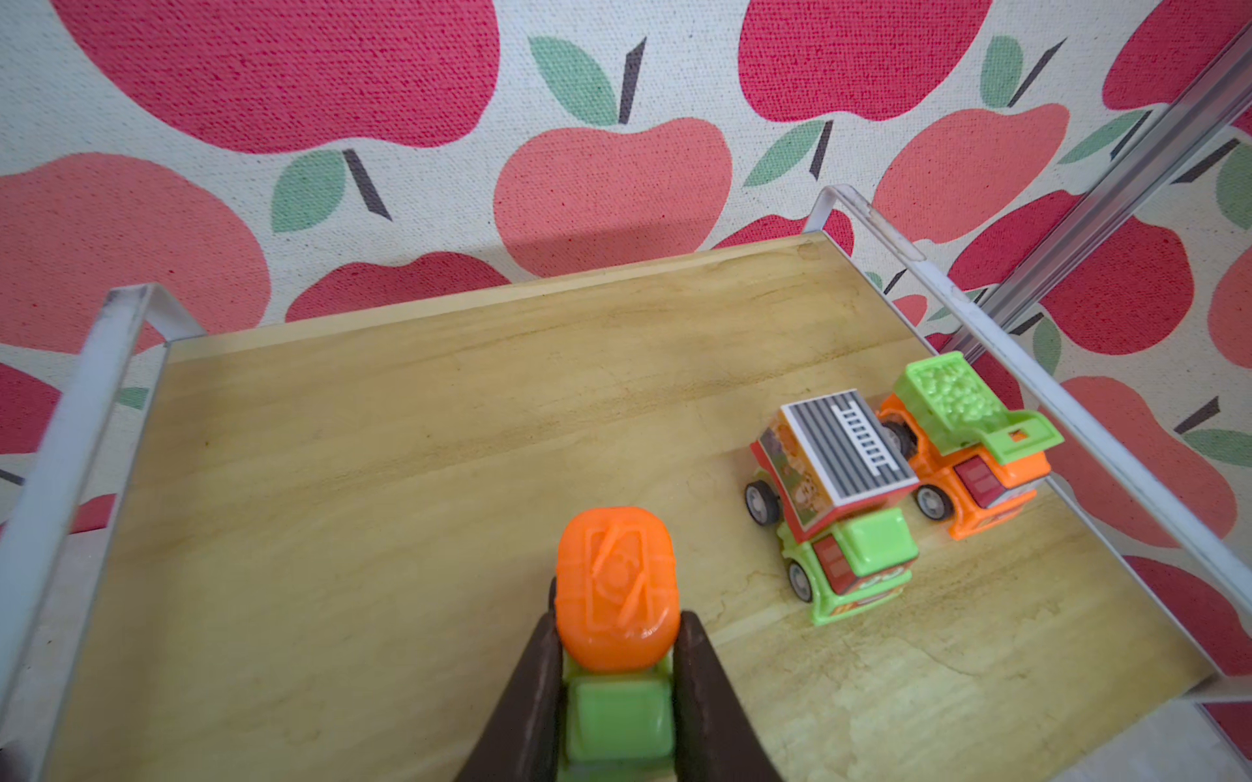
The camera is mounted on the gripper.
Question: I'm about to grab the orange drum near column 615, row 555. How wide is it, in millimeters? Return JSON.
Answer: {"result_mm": 24}

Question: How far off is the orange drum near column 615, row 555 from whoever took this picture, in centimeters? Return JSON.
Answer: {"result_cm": 8.8}

